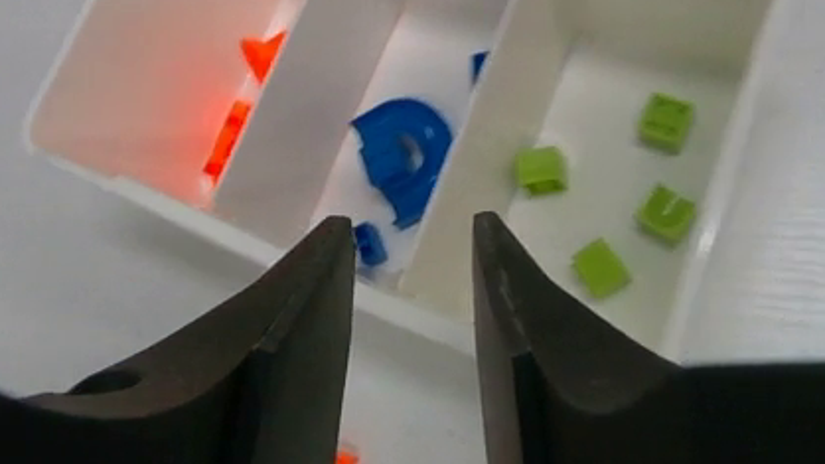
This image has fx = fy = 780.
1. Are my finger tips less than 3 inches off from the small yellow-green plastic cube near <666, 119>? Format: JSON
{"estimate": false}
